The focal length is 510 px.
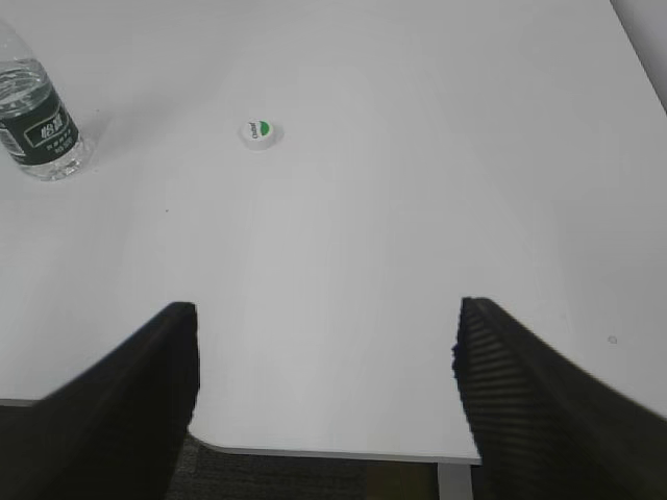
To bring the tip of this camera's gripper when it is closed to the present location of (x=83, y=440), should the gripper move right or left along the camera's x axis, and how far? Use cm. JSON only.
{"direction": "left", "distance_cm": 3.2}

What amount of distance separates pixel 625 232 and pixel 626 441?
0.413 m

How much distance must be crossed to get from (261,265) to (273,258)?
11 millimetres

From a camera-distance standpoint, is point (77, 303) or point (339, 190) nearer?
point (77, 303)

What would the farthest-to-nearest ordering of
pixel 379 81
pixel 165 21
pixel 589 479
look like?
pixel 165 21 > pixel 379 81 > pixel 589 479

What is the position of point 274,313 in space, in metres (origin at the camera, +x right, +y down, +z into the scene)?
(-0.045, 0.060, 0.375)

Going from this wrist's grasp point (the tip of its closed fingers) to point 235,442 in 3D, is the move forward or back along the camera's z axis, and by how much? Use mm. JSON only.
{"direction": "forward", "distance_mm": 201}

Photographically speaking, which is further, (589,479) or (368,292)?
(368,292)

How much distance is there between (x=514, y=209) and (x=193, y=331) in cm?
37.3

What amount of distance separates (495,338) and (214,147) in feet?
1.356

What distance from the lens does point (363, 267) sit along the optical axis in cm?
40.0

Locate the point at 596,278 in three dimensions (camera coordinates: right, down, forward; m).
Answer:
(0.202, 0.037, 0.399)

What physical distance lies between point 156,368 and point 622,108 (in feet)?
1.802

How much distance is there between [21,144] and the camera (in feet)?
1.322

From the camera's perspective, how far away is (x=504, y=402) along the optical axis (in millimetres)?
94

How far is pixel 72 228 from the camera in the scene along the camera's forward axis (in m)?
0.415

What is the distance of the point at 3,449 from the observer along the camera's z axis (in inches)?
2.59

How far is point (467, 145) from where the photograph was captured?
48.1 centimetres

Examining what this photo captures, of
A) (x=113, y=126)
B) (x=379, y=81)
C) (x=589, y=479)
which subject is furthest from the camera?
(x=379, y=81)

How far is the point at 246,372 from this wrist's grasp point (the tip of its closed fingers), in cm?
24.5

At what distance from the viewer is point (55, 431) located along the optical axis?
7.0 cm

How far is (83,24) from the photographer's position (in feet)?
1.902

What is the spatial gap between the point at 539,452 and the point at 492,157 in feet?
1.380

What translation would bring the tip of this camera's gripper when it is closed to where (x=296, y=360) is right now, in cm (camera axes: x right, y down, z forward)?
(-2.6, 6.5, 23.3)

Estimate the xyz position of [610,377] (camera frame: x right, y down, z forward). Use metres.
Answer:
(0.187, 0.100, 0.353)

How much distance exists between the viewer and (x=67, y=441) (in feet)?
0.223
